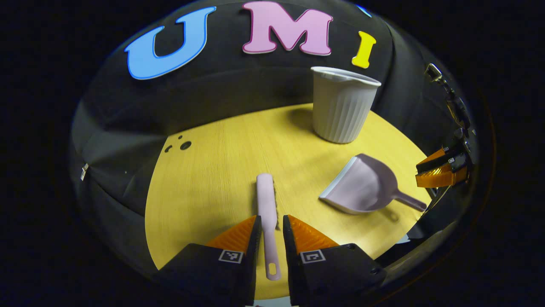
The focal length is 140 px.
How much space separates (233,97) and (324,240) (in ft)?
1.912

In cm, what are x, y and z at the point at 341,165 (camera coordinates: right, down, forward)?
(21.3, 3.1, 37.7)

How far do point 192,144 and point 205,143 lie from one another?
67 mm

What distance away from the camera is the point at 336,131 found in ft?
1.336

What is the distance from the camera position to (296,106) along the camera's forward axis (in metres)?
0.651

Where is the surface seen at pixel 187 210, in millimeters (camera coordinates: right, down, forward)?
(-228, 169, 292)

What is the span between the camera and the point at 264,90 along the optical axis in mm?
519

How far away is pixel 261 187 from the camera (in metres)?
0.270

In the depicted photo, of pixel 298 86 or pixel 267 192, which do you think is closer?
pixel 267 192

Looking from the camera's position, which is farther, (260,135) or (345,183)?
(260,135)

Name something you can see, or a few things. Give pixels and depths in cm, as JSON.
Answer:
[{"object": "worktop", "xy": [204, 187], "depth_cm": 35.1}]

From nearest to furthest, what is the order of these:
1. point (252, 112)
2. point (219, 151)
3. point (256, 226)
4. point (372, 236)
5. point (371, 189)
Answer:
point (256, 226)
point (372, 236)
point (371, 189)
point (219, 151)
point (252, 112)

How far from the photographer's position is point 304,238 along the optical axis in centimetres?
9.4

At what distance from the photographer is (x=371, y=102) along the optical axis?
0.309 metres

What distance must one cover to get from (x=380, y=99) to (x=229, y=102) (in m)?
1.114

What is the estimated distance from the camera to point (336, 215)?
27.1cm

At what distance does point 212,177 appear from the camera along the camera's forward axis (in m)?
0.378

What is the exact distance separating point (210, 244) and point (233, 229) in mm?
35
